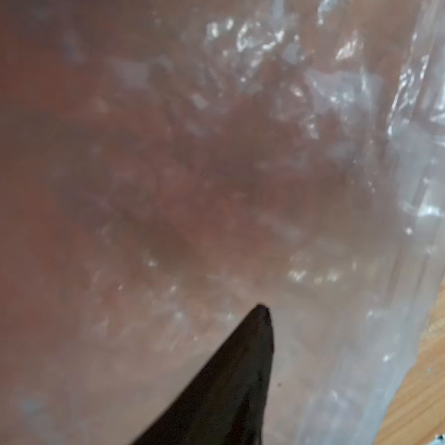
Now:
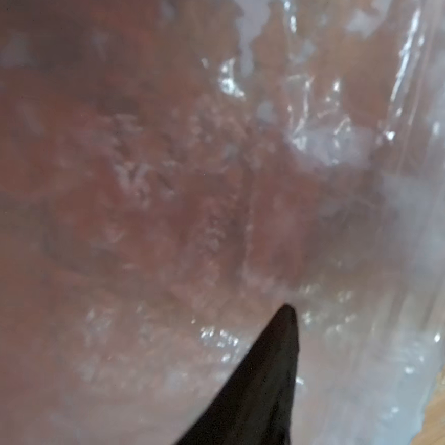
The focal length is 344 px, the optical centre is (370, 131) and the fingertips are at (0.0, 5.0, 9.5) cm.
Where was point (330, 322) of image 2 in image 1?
[329, 269]
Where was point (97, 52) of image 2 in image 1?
out of view
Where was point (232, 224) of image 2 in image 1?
[248, 164]
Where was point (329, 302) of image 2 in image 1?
[332, 247]
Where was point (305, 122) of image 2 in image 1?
[325, 66]
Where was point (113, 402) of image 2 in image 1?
[111, 352]
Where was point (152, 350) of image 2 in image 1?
[151, 296]
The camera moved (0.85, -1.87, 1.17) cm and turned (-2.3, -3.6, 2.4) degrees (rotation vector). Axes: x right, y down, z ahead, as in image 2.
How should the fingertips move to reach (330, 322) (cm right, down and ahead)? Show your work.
Same point in image 1: (329, 269)
Lens distortion: small
With the camera's turn undone = (329, 269) rotated by (2.3, 3.6, -2.4) degrees = (357, 254)
Disparity in y = 254 - 322 = -68 px
Pixels from centre = 254 - 131 = 123 px
Depth = (focal length × move down - pixels from centre × move ahead) / disparity = (344 × (-1.87) - 123 × 1.17) / (-68) = (-643.28 - 143.91) / (-68) = -787.19 / (-68) = 11.6 cm
Right of the camera ≈ -1.4 cm
Down from the camera ≈ 6.0 cm
Offset = (right, down, depth) - fingertips = (-1.4, 6.0, 11.6) - (0.0, 5.0, 9.5) = (-1.4, 1.0, 2.1) cm
Would the fingertips close on that exact spot? no
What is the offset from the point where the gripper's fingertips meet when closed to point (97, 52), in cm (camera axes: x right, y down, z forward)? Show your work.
Same point in image 1: out of view, so can't triangulate
Estimated depth ≈ 7.7 cm
Right of the camera = (x - centre x) × depth / focal length = (97 - 370) × 7.7 / 344 = -6.1 cm
Down from the camera = (y - centre y) × depth / focal length = (52 - 131) × 7.7 / 344 = -1.8 cm
Offset = (right, down, depth) - fingertips = (-6.1, -1.8, 7.7) - (0.0, 5.0, 9.5) = (-6.1, -6.8, -1.8) cm
Would the fingertips close on that exact spot? no
